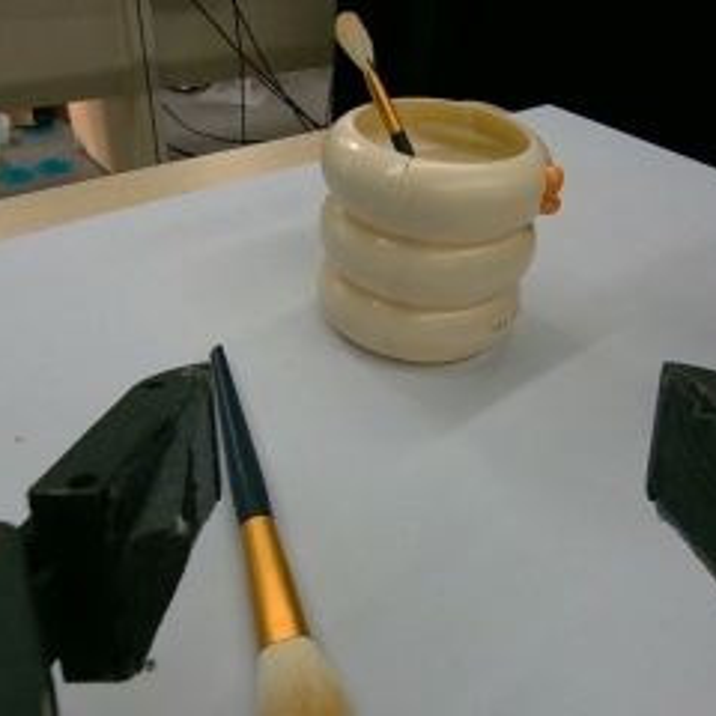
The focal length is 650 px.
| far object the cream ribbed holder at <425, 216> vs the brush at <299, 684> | cream ribbed holder |
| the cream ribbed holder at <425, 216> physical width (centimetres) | 9.5 |
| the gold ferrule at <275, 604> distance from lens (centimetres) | 20.2 |
